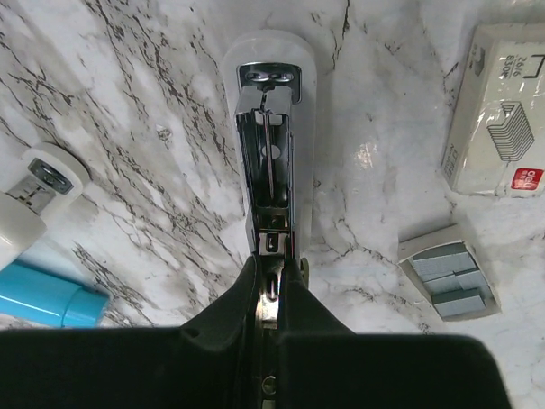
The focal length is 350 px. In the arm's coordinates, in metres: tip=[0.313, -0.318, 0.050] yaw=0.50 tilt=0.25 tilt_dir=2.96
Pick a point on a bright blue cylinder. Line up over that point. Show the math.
Bright blue cylinder: at (37, 296)
Going straight down, the gripper lands at: (290, 214)
Offset right in the image ≈ -0.168 m
Offset up in the image ≈ -0.078 m
Image right, in the arm's axes = (cos(yaw), sin(yaw)) = (cos(0.50), sin(0.50)) = (0.878, 0.479)
Image up, in the arm's axes = (-sin(yaw), cos(yaw)) = (-0.479, 0.878)
Move = offset right × image right + offset up × image up = -0.168 × (0.878, 0.479) + (-0.078) × (-0.479, 0.878) = (-0.110, -0.149) m
Goal = tip + move = (0.313, -0.318) + (-0.110, -0.149) = (0.203, -0.467) m
Distance to move = √((-0.110)² + (-0.149)²) = 0.185 m
Lined up to begin with (within 0.02 m)? 0.185 ≥ 0.02, so no
